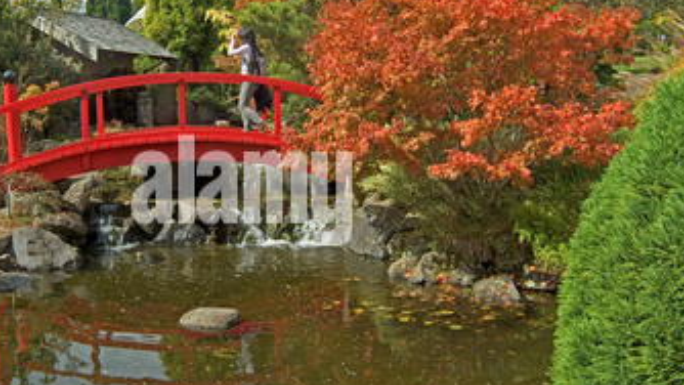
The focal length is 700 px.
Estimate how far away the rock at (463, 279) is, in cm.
896.9
